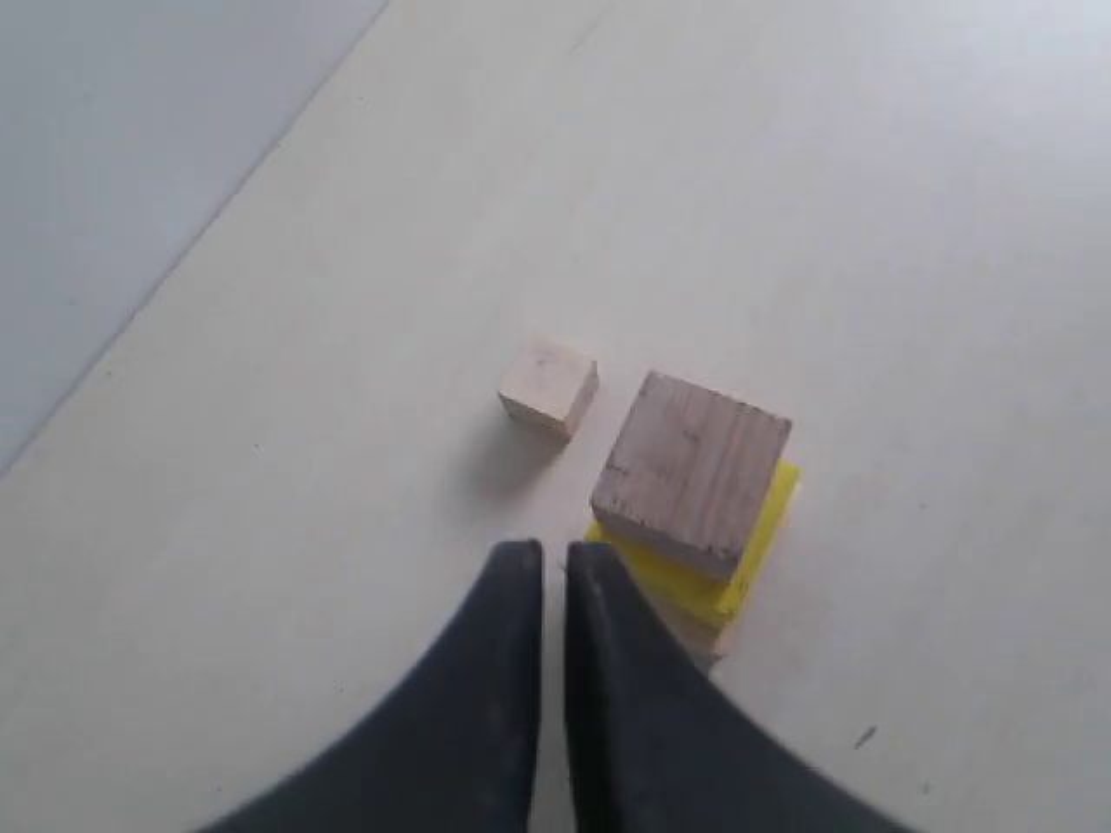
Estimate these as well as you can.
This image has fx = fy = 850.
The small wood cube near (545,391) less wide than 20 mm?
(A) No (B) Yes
(A) No
